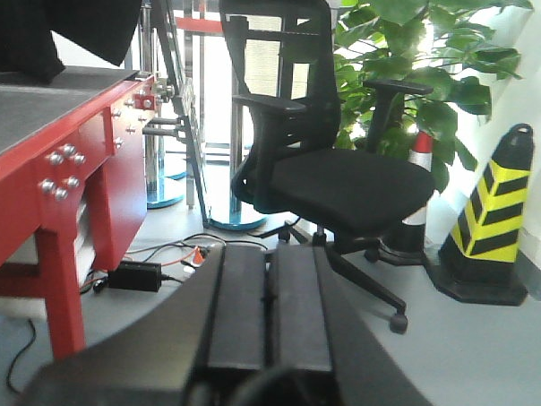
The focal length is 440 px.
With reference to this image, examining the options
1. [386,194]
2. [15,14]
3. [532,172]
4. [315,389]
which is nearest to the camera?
[315,389]

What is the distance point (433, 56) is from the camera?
180.4 cm

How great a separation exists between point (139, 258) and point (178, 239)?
0.195 meters

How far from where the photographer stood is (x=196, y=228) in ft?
6.300

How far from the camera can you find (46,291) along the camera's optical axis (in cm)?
65.1

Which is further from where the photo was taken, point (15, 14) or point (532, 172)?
point (532, 172)

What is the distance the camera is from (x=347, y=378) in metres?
0.071

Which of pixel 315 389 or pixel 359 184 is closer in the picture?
pixel 315 389

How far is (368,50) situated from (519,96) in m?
0.601

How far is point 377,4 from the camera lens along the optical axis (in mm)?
1416

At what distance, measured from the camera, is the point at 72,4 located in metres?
0.827

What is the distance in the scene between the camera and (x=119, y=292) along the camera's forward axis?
1.501 meters

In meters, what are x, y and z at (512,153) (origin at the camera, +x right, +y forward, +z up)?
(0.772, 1.432, 0.159)

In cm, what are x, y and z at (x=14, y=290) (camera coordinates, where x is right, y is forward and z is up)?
(-37.6, 65.1, -12.9)

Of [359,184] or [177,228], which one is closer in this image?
[359,184]

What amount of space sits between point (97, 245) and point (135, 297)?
2.229 feet

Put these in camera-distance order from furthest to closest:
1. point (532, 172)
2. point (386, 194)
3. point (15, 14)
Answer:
point (532, 172)
point (386, 194)
point (15, 14)

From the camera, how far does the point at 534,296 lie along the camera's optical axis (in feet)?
5.272

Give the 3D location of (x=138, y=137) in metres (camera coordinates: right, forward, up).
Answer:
(-0.303, 0.999, 0.150)

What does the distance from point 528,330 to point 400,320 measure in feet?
1.405

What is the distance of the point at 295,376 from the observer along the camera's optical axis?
0.245ft

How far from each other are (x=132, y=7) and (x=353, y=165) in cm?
83.0

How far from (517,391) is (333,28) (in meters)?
1.311
